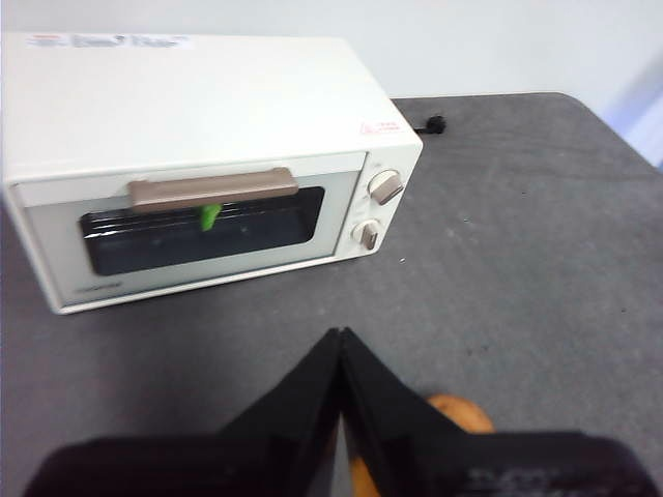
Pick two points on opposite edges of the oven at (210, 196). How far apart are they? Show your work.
Physical span ~ 27.2 cm
Edges: (209, 285), (213, 36)
Apparent span = sqrt((213 - 209)**2 + (285 - 36)**2) = 249 px
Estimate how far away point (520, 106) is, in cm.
102.0
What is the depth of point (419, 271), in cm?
64.1
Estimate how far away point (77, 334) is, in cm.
48.3
